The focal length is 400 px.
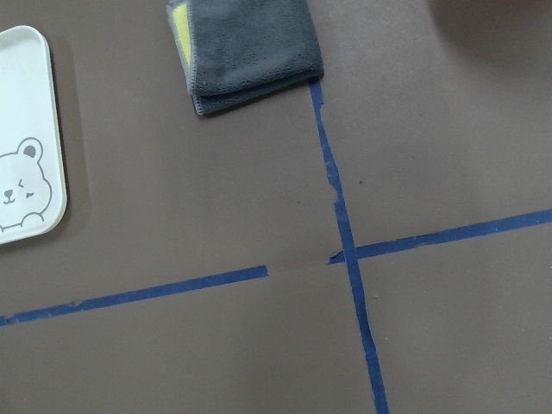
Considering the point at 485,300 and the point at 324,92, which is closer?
the point at 485,300

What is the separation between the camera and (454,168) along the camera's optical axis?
321 mm

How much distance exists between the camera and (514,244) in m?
0.306

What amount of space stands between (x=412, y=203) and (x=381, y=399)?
0.520 ft

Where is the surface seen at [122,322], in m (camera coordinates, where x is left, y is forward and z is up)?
(0.143, 0.371, -0.108)

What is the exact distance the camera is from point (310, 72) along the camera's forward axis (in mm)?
349

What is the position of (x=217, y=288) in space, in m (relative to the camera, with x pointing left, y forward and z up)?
(0.053, 0.354, -0.074)

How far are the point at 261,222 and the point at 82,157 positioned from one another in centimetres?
19.8

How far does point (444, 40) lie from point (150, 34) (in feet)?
0.906

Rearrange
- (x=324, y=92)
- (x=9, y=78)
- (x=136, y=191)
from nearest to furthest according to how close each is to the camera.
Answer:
(x=324, y=92) < (x=136, y=191) < (x=9, y=78)

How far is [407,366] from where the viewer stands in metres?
0.314

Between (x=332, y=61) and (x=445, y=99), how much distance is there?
101 mm

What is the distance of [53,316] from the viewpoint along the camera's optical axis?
0.388 m

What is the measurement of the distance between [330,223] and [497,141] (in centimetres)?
14.7

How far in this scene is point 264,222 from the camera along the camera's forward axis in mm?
351

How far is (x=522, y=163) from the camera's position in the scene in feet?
1.020

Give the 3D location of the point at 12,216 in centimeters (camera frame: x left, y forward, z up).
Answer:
(27.1, 40.8, -1.1)

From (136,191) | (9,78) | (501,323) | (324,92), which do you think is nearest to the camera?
(501,323)

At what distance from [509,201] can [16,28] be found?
1.667 feet

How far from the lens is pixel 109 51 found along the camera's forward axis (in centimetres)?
40.7

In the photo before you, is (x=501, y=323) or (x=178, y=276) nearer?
(x=501, y=323)

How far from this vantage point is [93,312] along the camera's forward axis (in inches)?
14.91
